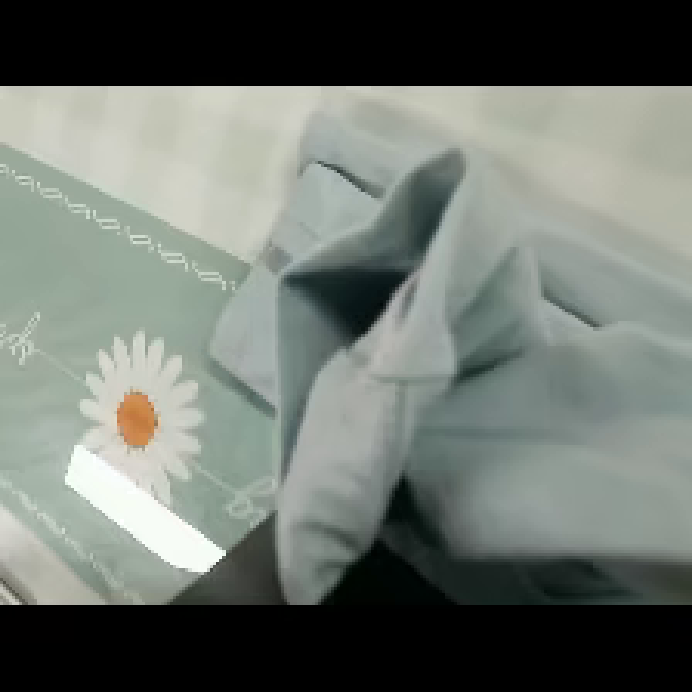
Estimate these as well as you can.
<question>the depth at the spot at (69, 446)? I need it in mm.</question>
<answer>about 558 mm</answer>
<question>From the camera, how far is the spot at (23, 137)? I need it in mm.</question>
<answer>about 578 mm</answer>
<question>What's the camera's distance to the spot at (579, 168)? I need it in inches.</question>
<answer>about 13.2 in</answer>
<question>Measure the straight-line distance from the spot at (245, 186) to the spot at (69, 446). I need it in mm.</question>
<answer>about 252 mm</answer>
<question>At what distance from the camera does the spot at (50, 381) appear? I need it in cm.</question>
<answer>about 56.9 cm</answer>
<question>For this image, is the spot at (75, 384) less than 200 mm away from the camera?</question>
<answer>no</answer>
